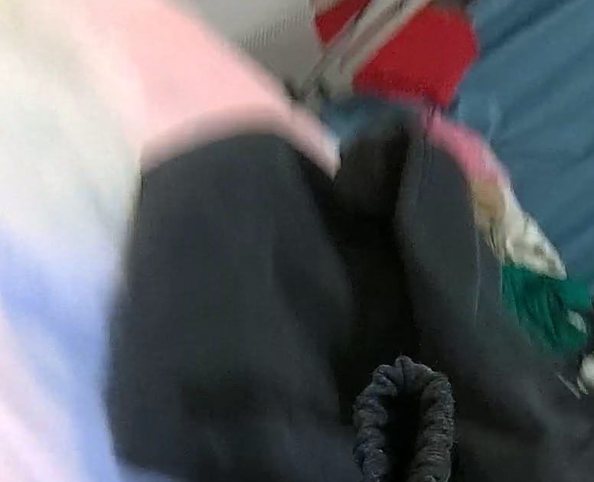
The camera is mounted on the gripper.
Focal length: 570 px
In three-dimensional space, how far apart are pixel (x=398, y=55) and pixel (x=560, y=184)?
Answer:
72 cm
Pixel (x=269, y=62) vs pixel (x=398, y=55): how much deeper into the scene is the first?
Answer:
48 cm
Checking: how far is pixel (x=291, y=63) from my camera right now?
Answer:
183 cm
